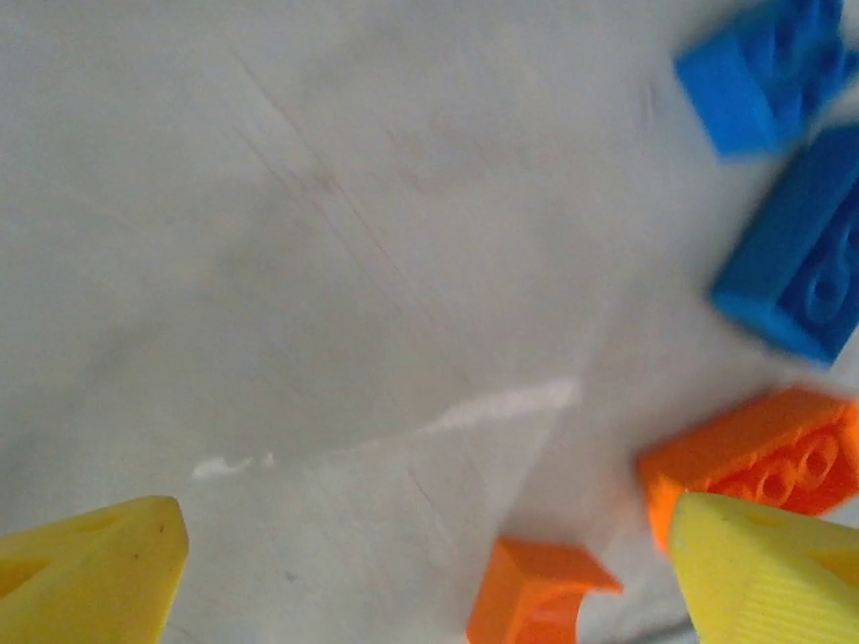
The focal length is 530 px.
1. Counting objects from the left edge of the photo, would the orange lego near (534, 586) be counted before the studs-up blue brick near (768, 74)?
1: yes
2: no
1
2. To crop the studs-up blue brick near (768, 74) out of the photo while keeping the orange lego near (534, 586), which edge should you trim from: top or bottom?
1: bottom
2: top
2
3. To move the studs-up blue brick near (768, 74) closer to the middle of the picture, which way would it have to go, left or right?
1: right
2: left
2
